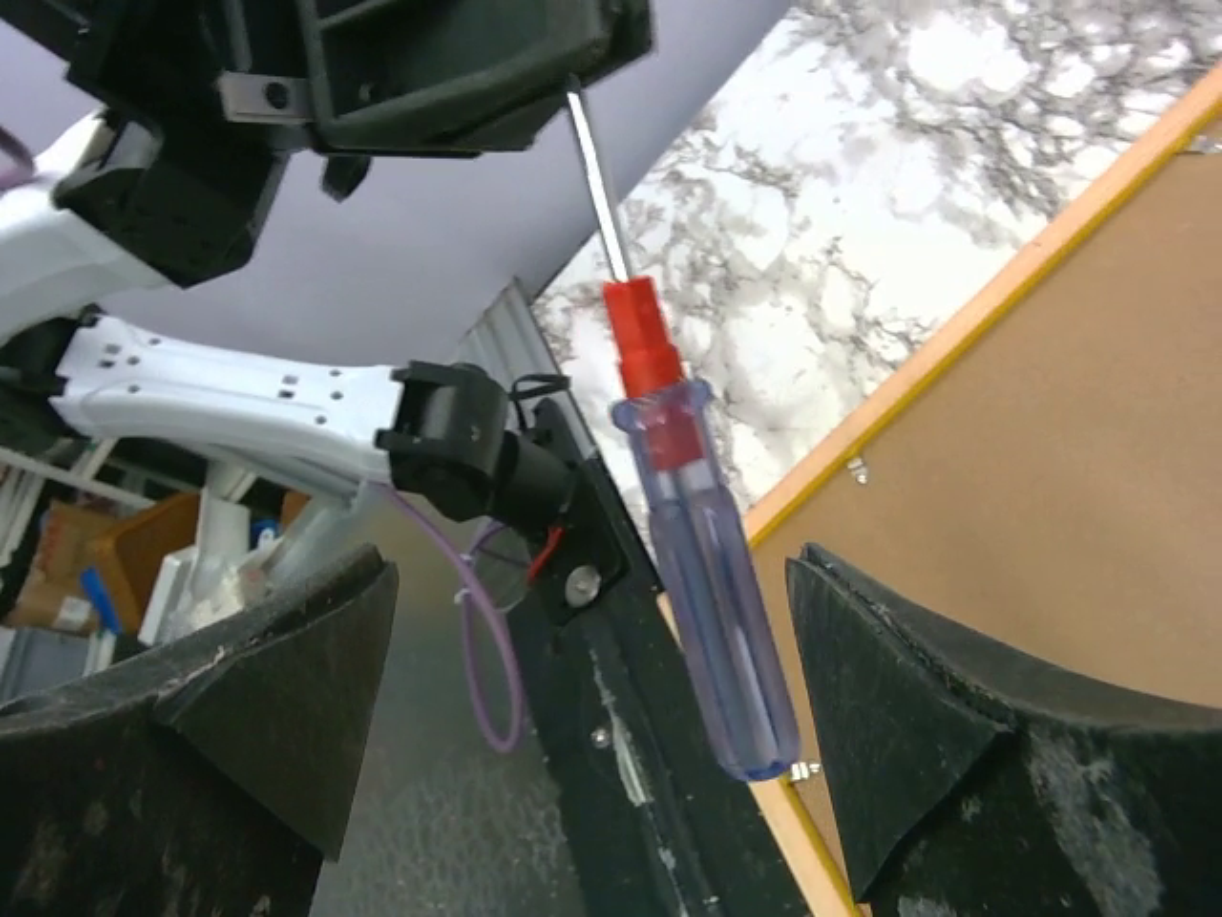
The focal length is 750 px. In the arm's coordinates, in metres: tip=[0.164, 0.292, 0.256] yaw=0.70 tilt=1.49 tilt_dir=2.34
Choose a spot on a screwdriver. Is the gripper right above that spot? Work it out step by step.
Screwdriver: pixel (707, 572)
Spot straight below the gripper: (994, 761)
Gap right in the image ≈ 0.021 m (measured parallel to the ground, though from here the point appears left of the landing spot)
Gap up in the image ≈ -0.005 m (measured parallel to the ground, though from here the point appears above the landing spot)
Image right, in the arm's axes = (cos(yaw), sin(yaw)) = (cos(0.70), sin(0.70)) = (0.765, 0.644)
Image up, in the arm's axes = (-sin(yaw), cos(yaw)) = (-0.644, 0.765)
Move = gap right × image right + gap up × image up = 0.021 × (0.765, 0.644) + (-0.005) × (-0.644, 0.765) = (0.019, 0.010) m
Target = tip + move = (0.164, 0.292) + (0.019, 0.010) = (0.183, 0.302) m
Length of the move = √(0.019² + 0.010²) = 0.021 m
Lined up (within 0.02 m)? 0.021 ≥ 0.02, so no
